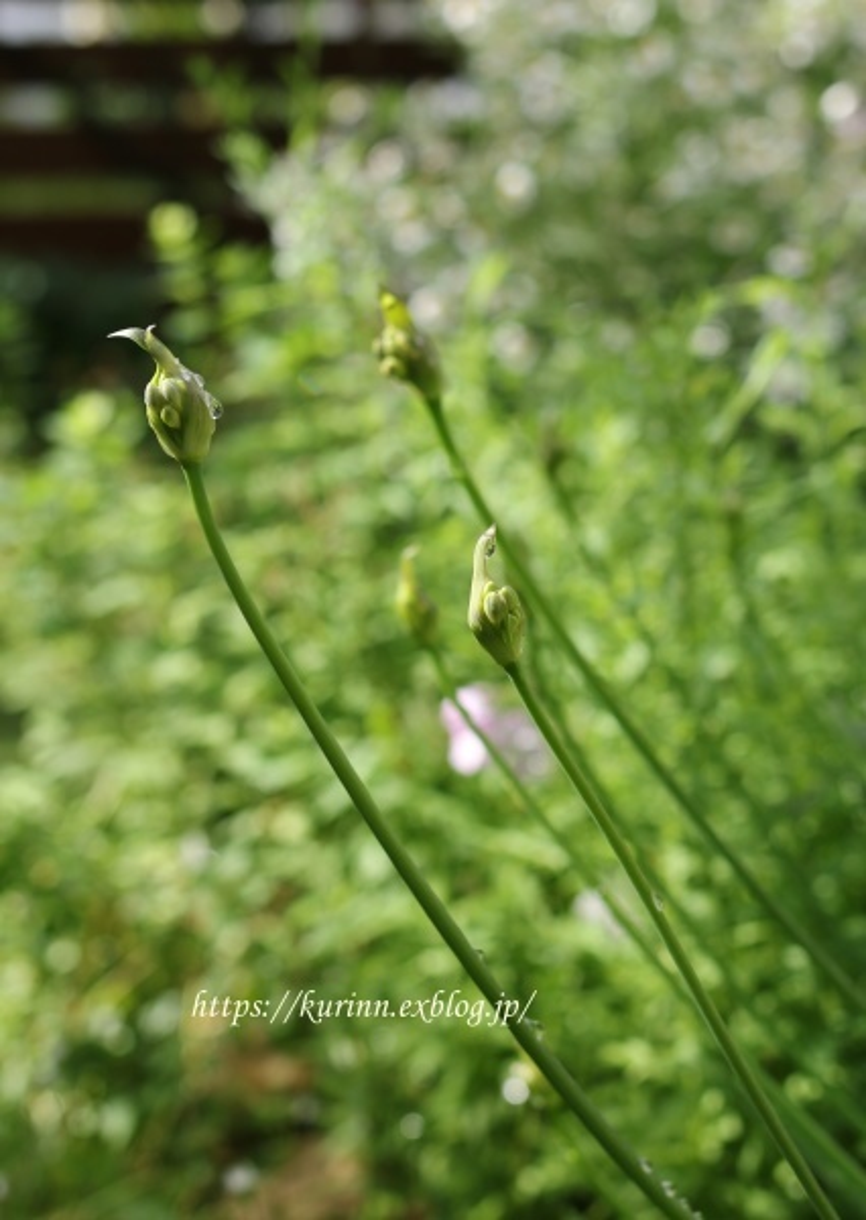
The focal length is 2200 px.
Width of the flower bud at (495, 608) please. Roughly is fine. 1 cm
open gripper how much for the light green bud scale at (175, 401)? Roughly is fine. 1 cm
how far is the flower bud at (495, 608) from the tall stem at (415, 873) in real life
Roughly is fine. 5 cm
